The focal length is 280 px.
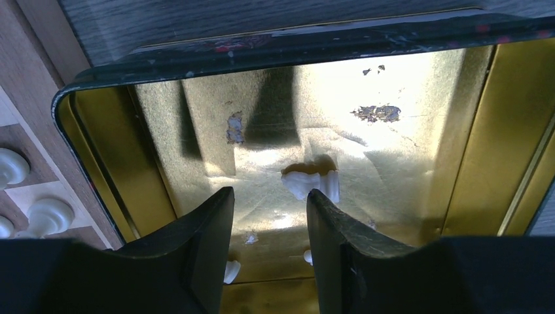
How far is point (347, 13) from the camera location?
0.397ft

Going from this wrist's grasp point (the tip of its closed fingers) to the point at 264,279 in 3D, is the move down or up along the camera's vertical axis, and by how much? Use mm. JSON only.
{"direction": "down", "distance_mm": 71}

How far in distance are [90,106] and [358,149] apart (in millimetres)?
124

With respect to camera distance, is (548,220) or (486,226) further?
(548,220)

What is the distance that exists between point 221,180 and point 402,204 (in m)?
0.11

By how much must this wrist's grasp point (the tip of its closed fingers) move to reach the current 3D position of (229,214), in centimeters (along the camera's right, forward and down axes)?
(-1.8, -1.5, 0.8)

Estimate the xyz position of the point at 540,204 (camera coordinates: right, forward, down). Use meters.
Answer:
(0.103, 0.109, 0.017)

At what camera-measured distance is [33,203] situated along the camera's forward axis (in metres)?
0.14

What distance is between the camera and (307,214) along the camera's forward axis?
144 mm

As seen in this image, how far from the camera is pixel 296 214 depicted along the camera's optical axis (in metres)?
0.18

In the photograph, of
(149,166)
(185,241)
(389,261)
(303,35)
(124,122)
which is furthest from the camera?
(149,166)

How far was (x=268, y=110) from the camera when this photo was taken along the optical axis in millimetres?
141

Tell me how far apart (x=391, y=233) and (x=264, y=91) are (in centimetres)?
12.7

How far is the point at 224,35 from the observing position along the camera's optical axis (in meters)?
0.12

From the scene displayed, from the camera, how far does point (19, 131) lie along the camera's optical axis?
0.400ft

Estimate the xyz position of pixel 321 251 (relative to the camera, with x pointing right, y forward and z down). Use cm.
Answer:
(1.7, 10.2, 3.3)

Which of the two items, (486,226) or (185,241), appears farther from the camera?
(486,226)

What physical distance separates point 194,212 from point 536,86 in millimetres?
138

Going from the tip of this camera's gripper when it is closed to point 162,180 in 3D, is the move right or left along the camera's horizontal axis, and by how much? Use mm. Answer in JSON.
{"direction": "left", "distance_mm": 61}

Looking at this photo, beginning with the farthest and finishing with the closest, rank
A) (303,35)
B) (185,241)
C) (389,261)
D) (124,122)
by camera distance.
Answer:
(124,122), (303,35), (185,241), (389,261)

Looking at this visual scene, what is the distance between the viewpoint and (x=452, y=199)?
0.17 meters

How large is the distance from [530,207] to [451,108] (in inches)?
2.15

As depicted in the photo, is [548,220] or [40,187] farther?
[548,220]

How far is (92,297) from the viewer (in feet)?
0.13

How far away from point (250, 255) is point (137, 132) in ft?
0.36

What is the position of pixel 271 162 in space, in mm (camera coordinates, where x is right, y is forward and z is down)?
(-1, 157, 1)

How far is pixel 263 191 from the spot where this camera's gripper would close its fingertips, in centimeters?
1.9
